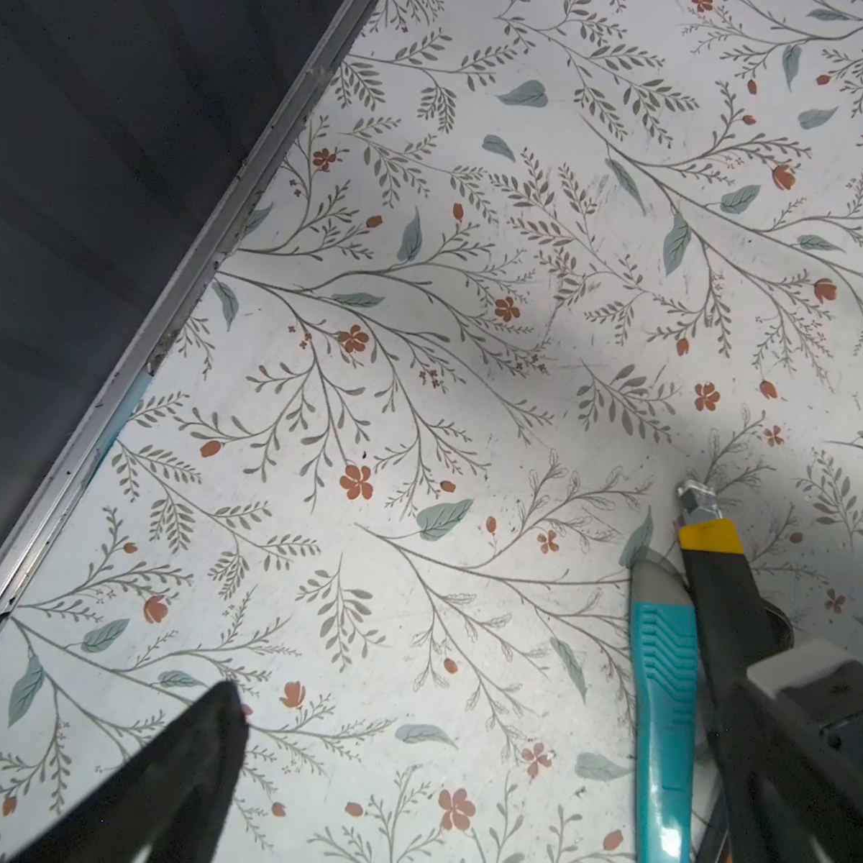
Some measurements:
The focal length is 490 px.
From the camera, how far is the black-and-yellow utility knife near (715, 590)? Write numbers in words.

Twenty-five centimetres.

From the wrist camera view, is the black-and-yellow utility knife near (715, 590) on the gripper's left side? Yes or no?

No.

